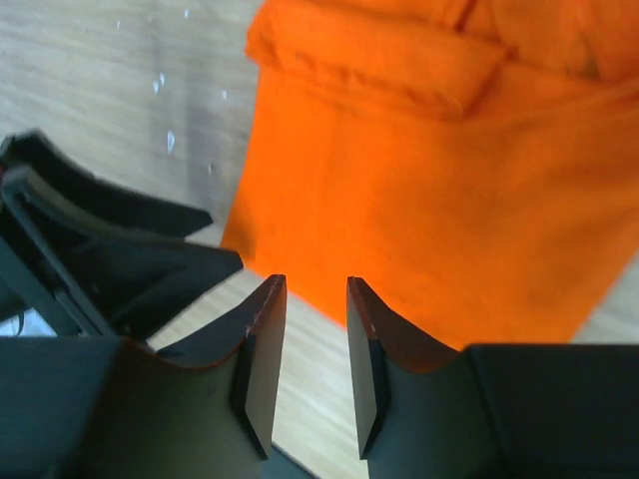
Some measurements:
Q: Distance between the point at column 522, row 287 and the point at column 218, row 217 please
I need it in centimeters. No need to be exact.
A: 21
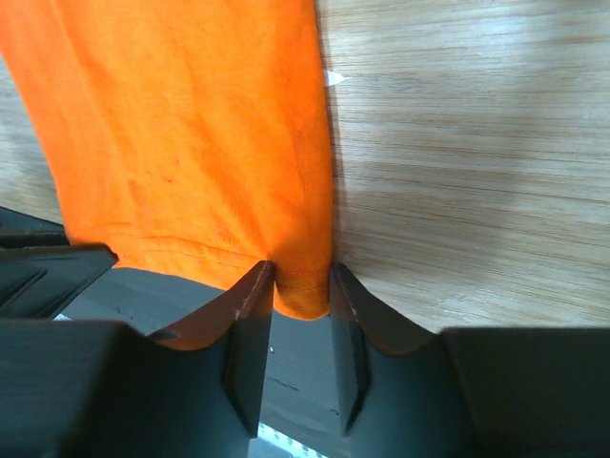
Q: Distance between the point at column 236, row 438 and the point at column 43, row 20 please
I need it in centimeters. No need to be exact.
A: 20
